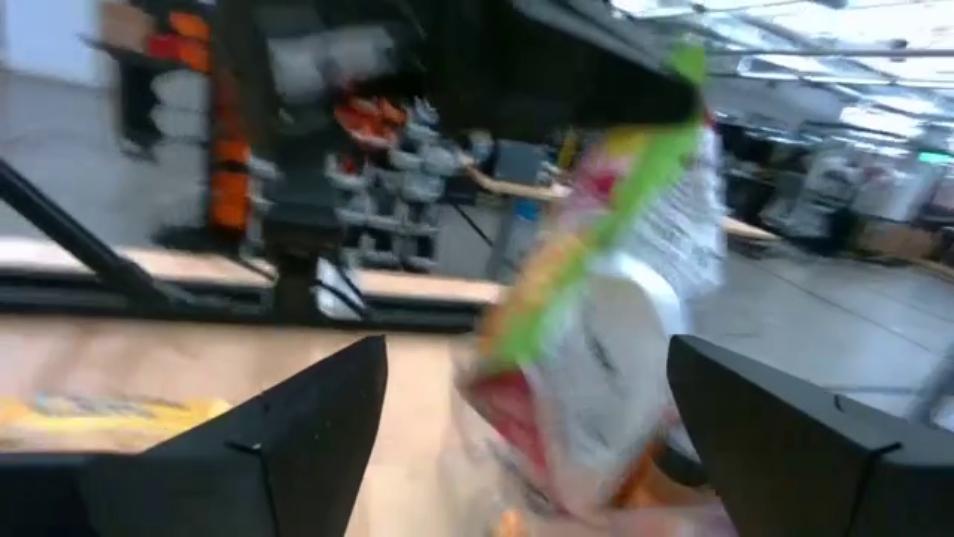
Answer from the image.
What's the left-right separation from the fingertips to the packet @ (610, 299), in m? 0.024 metres to the right
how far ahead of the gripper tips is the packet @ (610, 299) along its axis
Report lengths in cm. 2.2 centimetres
